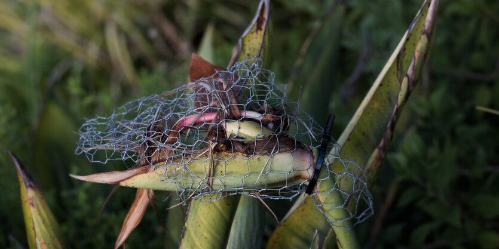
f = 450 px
Prompt: How big is the chicken wire mesh seen at [229, 141] along its longest side (cm)?
Response: approx. 25 centimetres

Prompt: What's the pointed leaf seen at [226, 169]'s width (cm)?
Response: approx. 3 centimetres

Prompt: From end to end, how long is the pointed leaf seen at [226, 169] (cm)?
Response: approx. 20 centimetres

Prompt: Longest side of the black zip tie seen at [321, 153] — how long (cm)?
Response: approx. 7 centimetres

Prompt: Based on this photo, what's the distance between the chicken wire mesh seen at [229, 141] and the black zip tie seen at [321, 153] (cm)?
Response: approx. 8 centimetres

